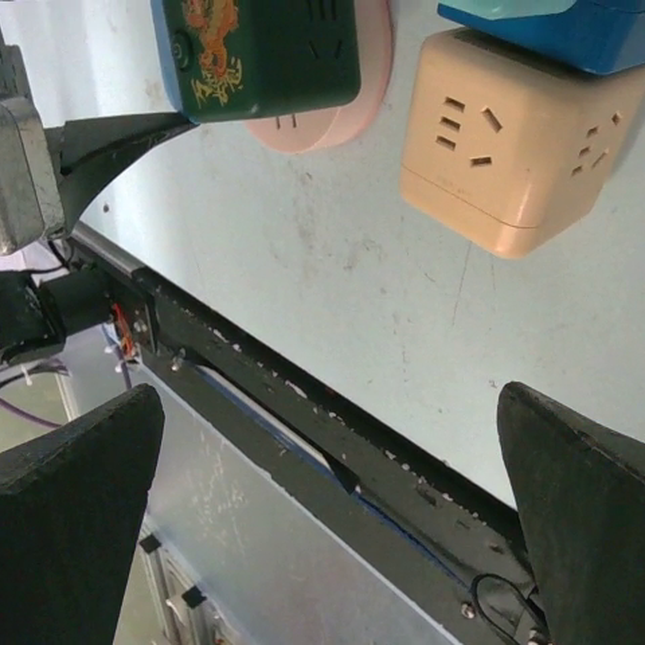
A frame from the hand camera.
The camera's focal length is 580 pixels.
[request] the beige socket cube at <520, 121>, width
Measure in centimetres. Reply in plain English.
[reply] The beige socket cube at <520, 121> is roughly 7.1cm across.
